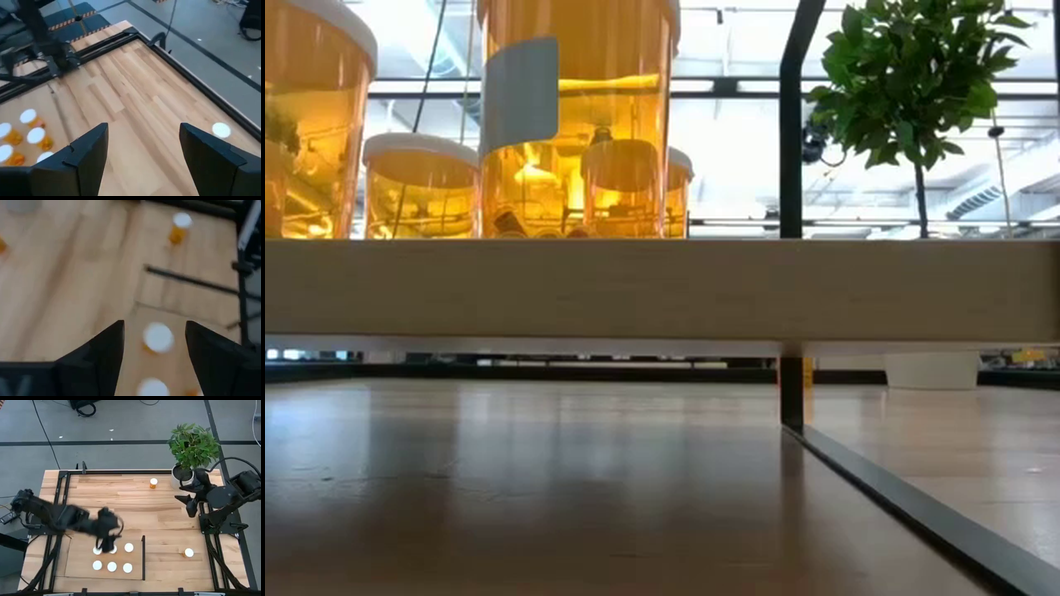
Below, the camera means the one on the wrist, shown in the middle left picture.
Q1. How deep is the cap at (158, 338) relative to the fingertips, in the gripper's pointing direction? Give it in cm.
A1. 14.8

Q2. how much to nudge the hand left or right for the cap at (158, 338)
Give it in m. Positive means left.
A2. -0.016

